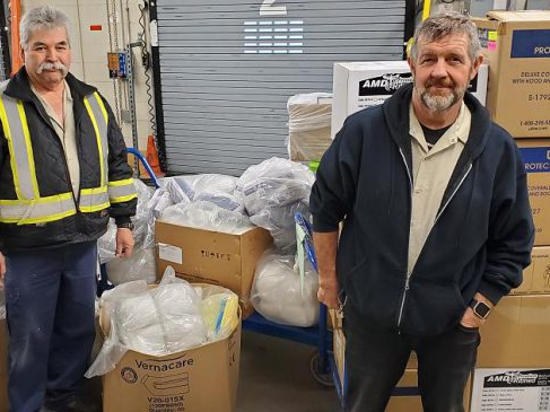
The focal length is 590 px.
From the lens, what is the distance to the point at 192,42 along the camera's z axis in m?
5.12

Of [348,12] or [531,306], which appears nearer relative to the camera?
[531,306]

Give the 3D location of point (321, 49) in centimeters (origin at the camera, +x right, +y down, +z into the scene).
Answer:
(37, -125, 471)

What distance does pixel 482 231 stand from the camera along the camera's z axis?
5.34ft

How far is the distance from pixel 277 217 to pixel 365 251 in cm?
114

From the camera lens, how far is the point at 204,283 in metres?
2.79

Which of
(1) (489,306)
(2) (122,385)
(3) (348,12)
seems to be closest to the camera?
(1) (489,306)

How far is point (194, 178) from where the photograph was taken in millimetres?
3333

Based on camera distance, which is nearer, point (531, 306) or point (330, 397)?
point (531, 306)

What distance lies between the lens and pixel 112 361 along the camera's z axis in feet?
7.61

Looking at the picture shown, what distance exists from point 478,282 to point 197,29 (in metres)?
3.98

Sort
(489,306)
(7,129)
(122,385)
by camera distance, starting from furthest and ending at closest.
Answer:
(122,385), (7,129), (489,306)

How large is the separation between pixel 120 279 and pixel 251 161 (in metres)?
2.49

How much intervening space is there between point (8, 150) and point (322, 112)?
147cm

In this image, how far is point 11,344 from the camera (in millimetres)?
2256

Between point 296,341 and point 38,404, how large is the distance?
1.20 meters

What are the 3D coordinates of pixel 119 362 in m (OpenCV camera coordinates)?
(-0.62, 0.62, 2.33)

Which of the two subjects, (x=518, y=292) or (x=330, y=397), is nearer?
(x=518, y=292)

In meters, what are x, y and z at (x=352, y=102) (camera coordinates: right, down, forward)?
(0.28, -0.37, 2.13)

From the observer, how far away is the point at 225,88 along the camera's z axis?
17.0 ft

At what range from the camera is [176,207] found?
2969mm

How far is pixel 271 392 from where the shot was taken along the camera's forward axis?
2.77 meters

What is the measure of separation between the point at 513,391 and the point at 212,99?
12.1 ft
